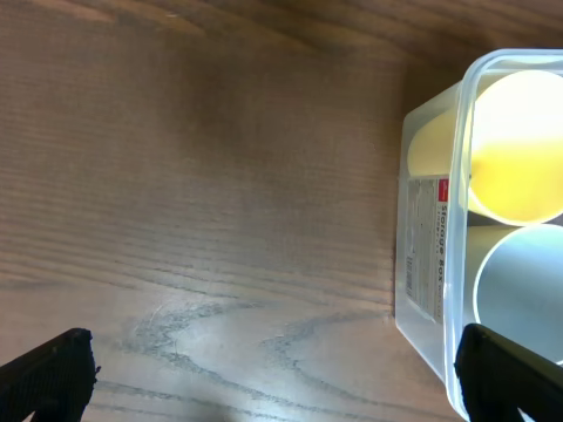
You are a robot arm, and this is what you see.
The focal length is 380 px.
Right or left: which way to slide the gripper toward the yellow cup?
right

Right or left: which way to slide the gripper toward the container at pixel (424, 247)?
right

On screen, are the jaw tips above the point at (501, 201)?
no

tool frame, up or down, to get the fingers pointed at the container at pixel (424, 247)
down

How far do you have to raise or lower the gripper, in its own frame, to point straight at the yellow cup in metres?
up 0.009 m

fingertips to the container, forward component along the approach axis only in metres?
0.123 m

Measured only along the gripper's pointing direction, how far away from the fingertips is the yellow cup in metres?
0.149 m

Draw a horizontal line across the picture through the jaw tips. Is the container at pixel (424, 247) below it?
no

